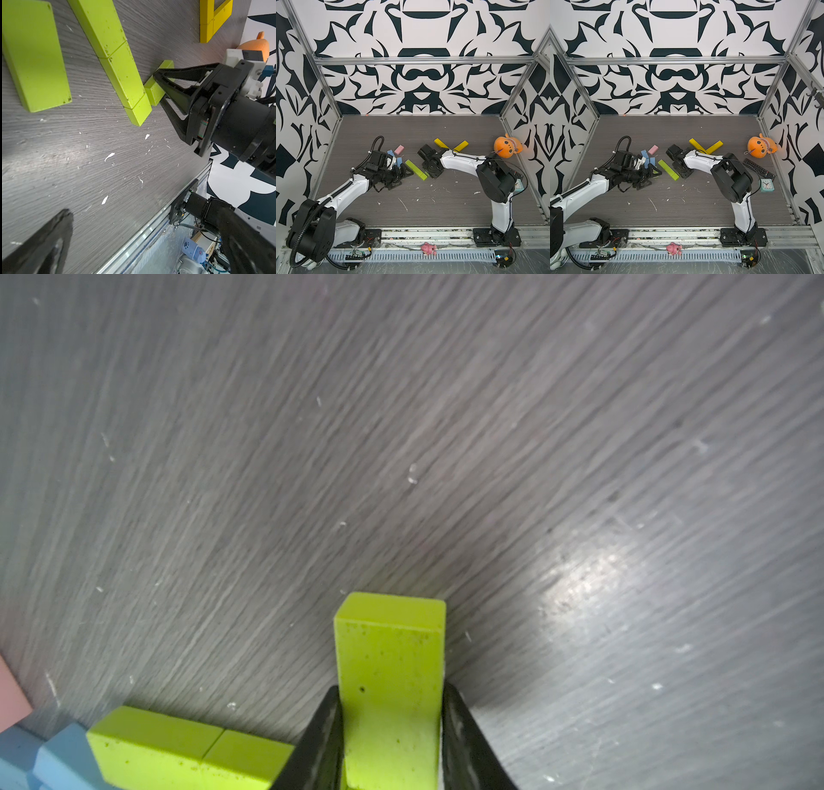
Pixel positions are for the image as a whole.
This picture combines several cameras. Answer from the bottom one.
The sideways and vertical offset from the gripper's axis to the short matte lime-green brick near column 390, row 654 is 0.3 cm to the left and 2.8 cm up.
